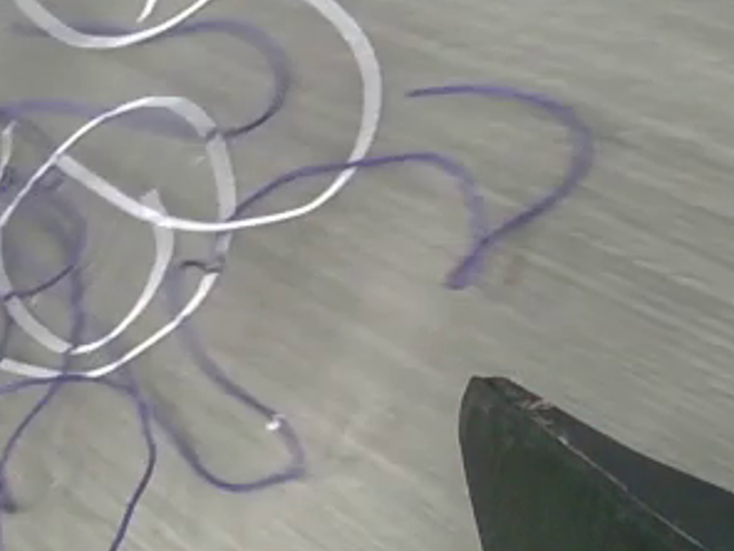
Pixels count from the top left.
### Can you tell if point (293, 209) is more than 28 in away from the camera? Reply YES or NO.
NO

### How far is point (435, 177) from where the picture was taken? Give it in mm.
roughly 298 mm

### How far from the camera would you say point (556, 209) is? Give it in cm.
roughly 28.2 cm

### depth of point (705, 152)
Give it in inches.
roughly 10.6 in

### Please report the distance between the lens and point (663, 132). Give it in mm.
roughly 274 mm

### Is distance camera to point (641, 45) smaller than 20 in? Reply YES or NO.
YES

